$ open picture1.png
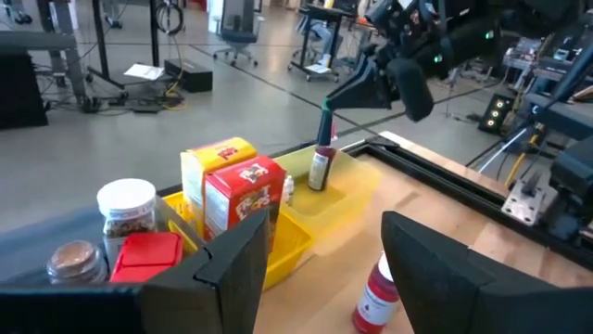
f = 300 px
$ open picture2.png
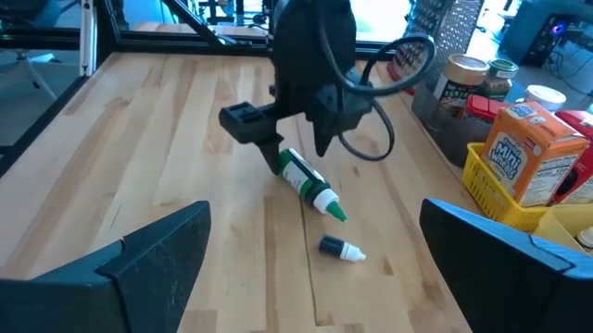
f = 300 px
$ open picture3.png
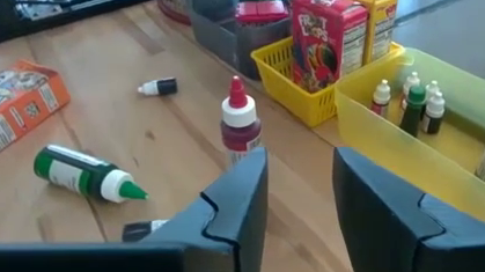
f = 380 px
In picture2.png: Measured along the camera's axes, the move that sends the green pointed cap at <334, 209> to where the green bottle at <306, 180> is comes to 0.032 m to the left, 0.032 m up and 0.015 m forward.
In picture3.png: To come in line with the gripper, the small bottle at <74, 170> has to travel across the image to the right.
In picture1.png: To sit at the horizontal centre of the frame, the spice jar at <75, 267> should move right.
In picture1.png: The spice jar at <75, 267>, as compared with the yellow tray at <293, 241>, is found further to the left in the image.
